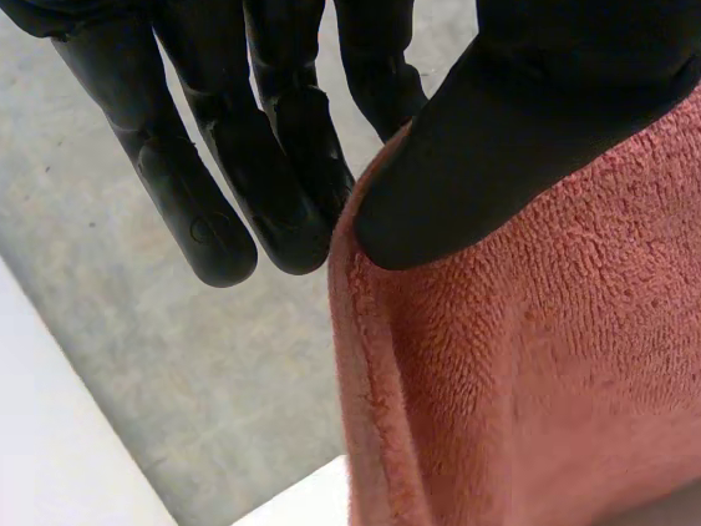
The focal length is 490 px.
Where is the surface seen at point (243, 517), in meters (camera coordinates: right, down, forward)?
(-0.155, 0.368, 0.691)

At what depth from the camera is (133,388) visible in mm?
675

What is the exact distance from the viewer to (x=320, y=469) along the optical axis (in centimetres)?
70.2

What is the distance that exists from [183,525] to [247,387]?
217mm

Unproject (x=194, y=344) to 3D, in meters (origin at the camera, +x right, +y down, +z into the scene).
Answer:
(-0.219, 0.115, 0.686)

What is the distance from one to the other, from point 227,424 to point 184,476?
0.095 metres

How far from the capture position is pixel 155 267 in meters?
0.677

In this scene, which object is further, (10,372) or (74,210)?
(74,210)

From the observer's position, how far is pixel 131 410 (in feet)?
2.214

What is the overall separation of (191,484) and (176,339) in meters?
0.210

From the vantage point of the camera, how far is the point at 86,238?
665 millimetres

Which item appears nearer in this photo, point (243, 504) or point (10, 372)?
point (10, 372)

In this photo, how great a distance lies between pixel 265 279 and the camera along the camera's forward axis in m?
0.699

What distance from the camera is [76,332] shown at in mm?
664

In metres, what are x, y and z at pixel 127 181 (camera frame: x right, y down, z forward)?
(-0.305, -0.111, 0.671)

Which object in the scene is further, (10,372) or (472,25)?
(472,25)

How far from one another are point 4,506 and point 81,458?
13.7 cm

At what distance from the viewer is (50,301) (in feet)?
2.162

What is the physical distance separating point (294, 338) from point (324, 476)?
199mm

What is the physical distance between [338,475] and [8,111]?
656mm

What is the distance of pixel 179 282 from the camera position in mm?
682
